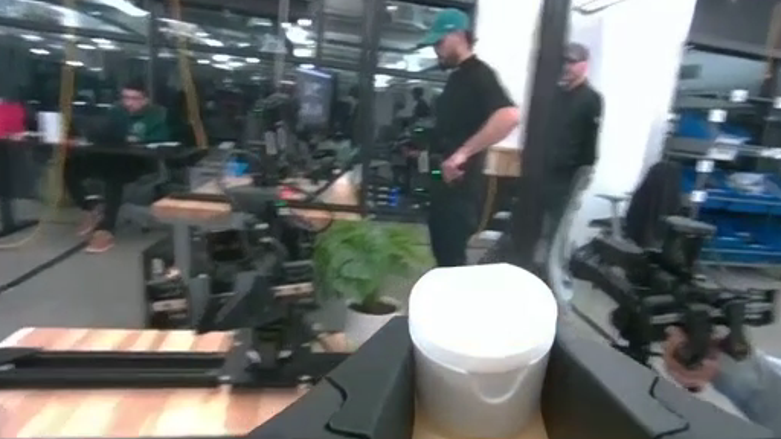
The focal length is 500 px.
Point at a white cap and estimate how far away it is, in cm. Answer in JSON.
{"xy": [481, 307], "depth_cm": 9.3}
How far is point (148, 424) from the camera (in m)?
0.611
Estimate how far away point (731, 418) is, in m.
0.063
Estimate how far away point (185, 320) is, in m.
0.521
